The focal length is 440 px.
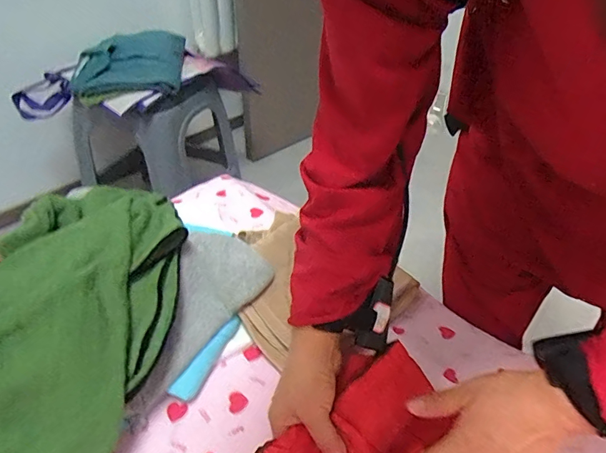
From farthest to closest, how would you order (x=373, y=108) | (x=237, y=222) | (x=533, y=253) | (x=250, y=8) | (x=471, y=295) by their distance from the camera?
(x=250, y=8) > (x=237, y=222) > (x=471, y=295) > (x=533, y=253) > (x=373, y=108)

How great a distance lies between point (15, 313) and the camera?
1.192 ft

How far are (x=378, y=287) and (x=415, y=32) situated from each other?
22.7 cm

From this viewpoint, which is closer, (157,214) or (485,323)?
(157,214)

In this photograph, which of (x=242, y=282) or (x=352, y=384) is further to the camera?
(x=242, y=282)

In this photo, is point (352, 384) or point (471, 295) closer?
point (352, 384)

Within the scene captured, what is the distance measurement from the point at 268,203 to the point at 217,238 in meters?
0.188

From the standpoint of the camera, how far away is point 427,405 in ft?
1.221

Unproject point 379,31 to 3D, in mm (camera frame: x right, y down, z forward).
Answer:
(49, -125, 278)

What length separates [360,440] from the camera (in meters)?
0.395

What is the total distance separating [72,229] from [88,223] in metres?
0.018

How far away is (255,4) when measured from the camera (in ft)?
4.364

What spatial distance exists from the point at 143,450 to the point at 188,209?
1.149 feet

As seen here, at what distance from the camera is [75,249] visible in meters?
0.414

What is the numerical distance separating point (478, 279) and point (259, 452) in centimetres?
32.7

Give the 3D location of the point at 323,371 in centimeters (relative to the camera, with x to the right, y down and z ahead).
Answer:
(1.9, 13.2, 39.7)

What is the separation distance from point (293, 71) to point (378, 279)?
1.304 metres

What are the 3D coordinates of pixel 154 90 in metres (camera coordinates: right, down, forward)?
(-0.346, -0.319, 1.024)

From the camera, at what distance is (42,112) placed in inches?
41.25

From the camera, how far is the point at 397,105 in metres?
0.304

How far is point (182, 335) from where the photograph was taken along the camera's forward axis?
46.8cm

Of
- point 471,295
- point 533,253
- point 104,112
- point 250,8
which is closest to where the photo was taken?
point 533,253

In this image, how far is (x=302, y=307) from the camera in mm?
394
